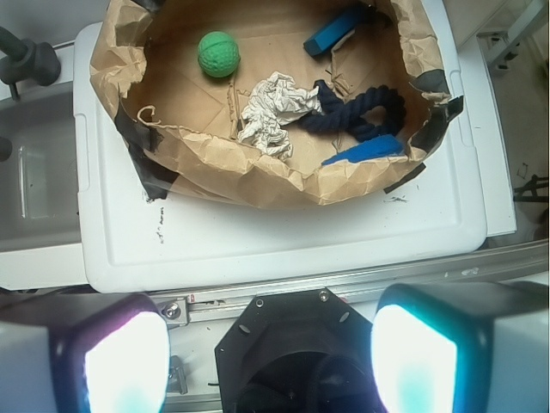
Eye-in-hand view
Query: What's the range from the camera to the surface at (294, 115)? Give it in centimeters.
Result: The surface at (294, 115) sits about 27.8 centimeters away.
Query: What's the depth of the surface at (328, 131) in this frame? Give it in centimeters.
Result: 28.4 centimeters, roughly.
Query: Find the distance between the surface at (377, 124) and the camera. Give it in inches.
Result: 10.9 inches from the camera.
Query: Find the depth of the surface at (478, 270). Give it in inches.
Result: Approximately 11.5 inches.
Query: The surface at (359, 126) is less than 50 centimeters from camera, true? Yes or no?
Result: Yes
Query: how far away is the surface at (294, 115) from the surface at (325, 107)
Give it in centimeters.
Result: About 3.1 centimeters.
